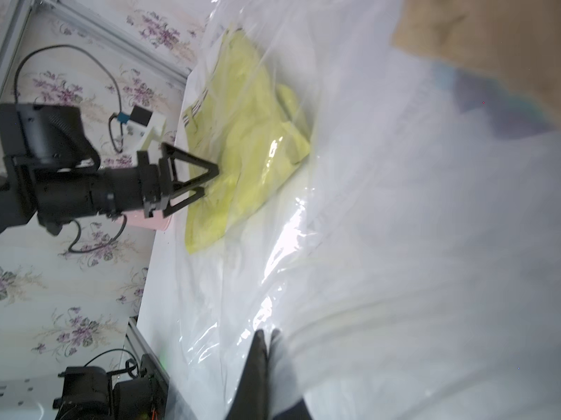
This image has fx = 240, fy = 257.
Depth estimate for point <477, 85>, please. 16.0 centimetres
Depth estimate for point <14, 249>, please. 51.1 centimetres
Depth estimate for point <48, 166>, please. 25.1 centimetres
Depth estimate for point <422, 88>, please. 18.5 centimetres
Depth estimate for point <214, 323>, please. 32.9 centimetres
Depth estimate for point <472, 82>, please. 16.3 centimetres
